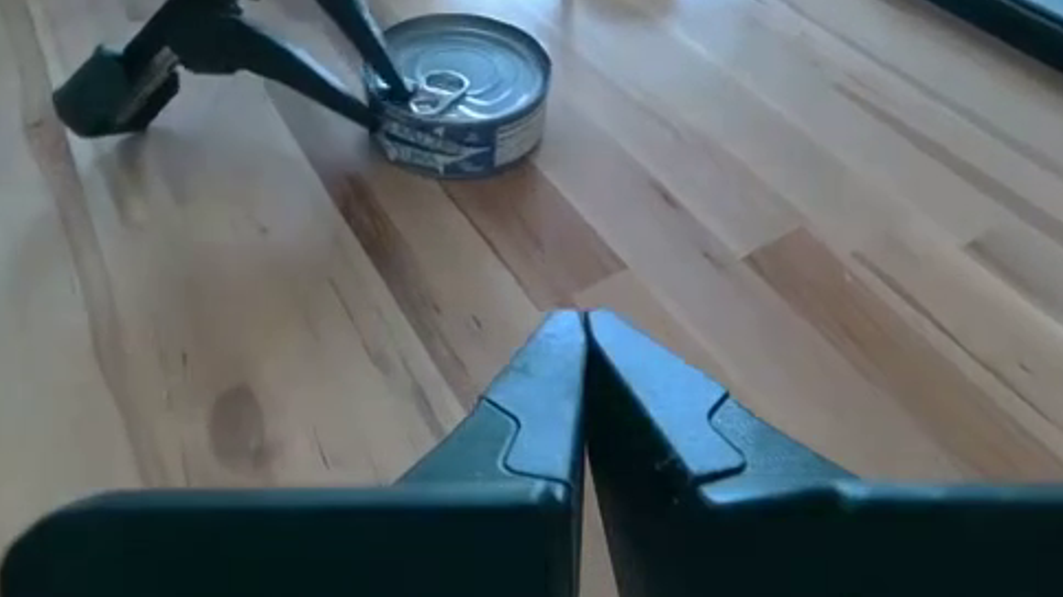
* **the tuna can seen at <453, 134>_width:** 3.0 inches.
